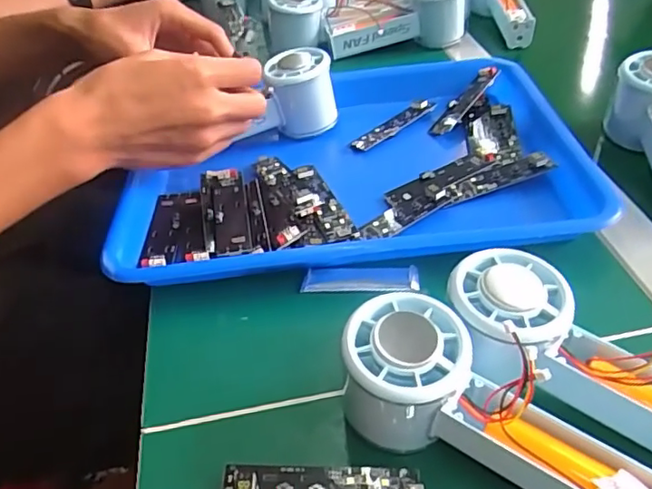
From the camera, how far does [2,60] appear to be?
540 millimetres

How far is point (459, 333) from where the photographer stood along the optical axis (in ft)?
0.880

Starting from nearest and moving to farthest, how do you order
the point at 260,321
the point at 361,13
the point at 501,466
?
the point at 501,466 < the point at 260,321 < the point at 361,13

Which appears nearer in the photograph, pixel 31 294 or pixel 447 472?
pixel 447 472

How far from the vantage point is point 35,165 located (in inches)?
14.55

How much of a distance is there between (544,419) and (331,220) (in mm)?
207

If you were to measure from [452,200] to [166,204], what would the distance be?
0.709 ft

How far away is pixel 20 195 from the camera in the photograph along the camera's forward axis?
37.3 cm

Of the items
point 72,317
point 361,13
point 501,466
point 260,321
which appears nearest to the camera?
point 501,466

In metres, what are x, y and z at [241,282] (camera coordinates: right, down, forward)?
(-0.056, 0.025, 0.390)

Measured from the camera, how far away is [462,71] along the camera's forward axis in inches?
21.38

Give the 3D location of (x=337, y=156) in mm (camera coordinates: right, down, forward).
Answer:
(10, -74, 494)

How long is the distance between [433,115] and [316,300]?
0.228 meters

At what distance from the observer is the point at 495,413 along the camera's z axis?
0.253m

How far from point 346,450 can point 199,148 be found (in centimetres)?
23.6

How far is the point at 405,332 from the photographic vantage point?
0.872 feet

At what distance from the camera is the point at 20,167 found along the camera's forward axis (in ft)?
1.199

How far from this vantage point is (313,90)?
48.2 cm

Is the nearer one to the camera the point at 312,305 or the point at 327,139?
the point at 312,305

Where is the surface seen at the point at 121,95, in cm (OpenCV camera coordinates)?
(-13.5, -9.8, 38.6)

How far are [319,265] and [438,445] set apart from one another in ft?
0.477

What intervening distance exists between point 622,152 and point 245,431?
37.5 cm

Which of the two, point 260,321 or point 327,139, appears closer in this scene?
point 260,321
